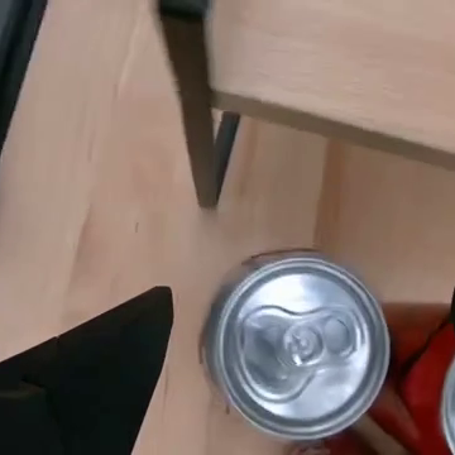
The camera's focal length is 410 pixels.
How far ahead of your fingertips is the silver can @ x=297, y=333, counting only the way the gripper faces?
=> Estimated 0.011 meters.
